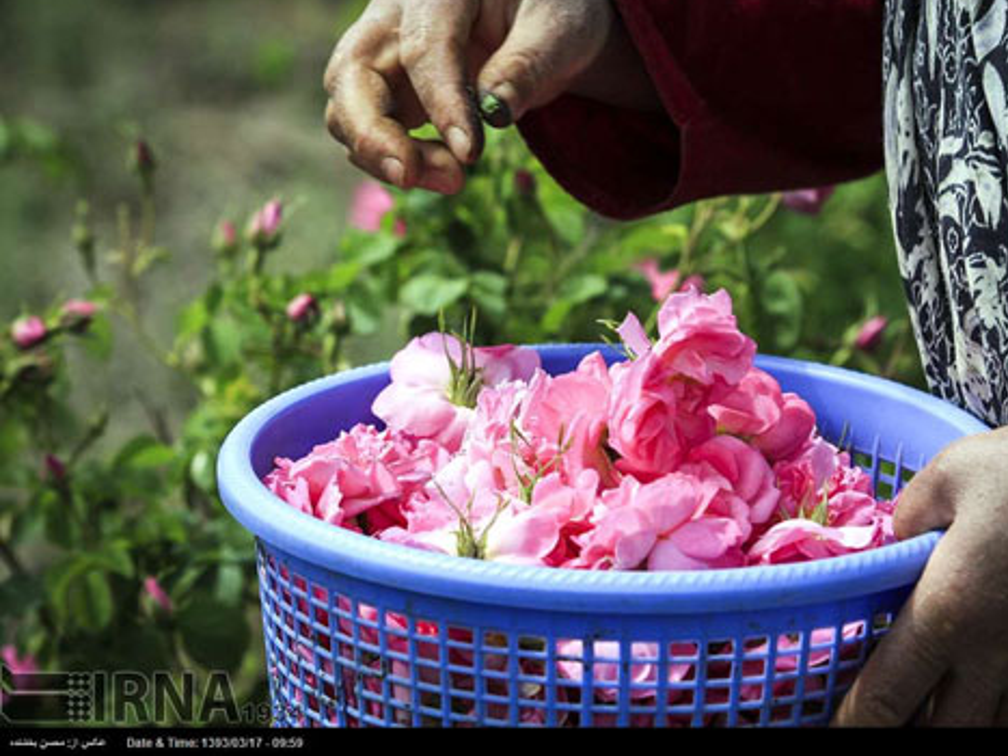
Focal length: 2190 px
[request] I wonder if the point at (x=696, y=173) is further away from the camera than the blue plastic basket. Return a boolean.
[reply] true
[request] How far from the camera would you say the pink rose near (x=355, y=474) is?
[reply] Looks like 100.9 cm.
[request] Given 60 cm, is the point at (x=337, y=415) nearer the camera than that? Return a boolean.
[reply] false
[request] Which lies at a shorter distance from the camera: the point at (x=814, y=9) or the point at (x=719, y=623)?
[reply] The point at (x=719, y=623) is closest.
